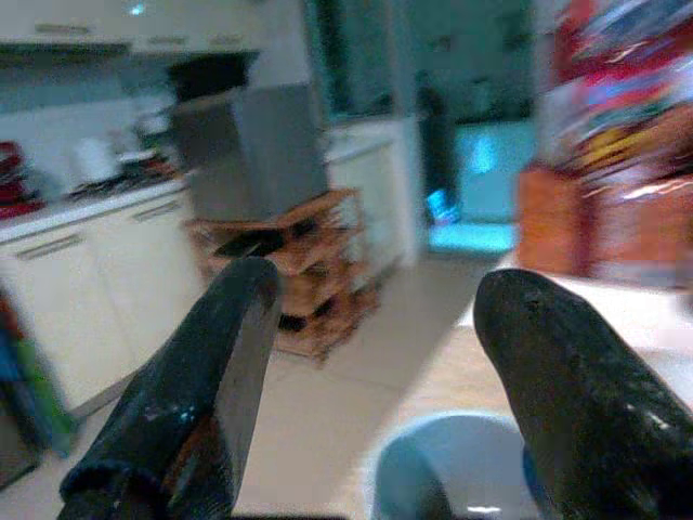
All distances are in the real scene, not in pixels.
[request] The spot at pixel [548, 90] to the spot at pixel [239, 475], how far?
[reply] about 47.9 centimeters
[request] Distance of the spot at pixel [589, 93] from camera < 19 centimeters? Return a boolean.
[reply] false
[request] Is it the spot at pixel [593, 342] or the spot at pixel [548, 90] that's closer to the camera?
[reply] the spot at pixel [593, 342]
